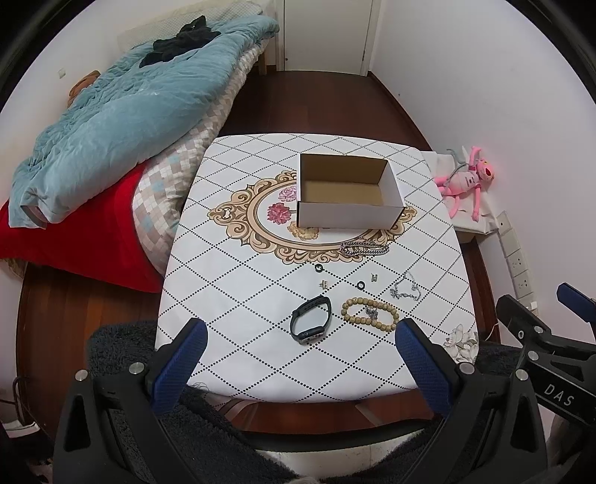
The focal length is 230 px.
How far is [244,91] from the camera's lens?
4.941ft

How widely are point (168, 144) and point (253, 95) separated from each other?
1403 millimetres

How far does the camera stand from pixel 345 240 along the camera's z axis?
0.39m

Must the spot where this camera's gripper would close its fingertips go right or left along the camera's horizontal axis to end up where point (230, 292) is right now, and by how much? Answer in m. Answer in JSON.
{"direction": "left", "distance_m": 0.108}

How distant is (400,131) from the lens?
1306 millimetres

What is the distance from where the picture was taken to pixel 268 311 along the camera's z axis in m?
0.33

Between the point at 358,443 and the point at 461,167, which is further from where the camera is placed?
the point at 461,167

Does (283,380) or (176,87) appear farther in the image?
(176,87)

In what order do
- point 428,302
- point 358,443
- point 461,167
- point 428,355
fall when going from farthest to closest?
point 461,167 > point 428,302 > point 358,443 > point 428,355

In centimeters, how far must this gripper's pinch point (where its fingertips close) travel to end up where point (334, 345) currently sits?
21.4

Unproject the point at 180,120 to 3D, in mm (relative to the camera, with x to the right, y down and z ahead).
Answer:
(-293, -324, 437)

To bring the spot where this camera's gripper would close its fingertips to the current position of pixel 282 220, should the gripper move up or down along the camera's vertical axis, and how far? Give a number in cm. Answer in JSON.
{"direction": "up", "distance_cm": 9.3}

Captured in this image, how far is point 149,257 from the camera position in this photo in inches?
16.94

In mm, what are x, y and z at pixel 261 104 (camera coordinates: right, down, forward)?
(-273, -1071, 1384)

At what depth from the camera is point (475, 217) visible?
0.72 m

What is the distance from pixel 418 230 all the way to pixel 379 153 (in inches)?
9.01

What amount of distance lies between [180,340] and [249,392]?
25.2cm

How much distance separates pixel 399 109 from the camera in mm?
1366

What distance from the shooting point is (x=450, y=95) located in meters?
0.79

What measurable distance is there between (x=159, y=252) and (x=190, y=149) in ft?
0.89

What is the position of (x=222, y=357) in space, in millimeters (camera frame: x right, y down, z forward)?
(-113, 153, 298)

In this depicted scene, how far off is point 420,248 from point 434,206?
12.7 centimetres

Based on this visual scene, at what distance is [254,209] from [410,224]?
30.3 cm

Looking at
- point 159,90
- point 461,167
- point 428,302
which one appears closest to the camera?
point 428,302

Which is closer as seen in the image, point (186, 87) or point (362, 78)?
point (186, 87)

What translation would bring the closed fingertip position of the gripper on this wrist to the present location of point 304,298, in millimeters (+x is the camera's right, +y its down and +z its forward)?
(8, 35, 212)

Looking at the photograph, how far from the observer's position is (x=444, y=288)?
35.3 cm
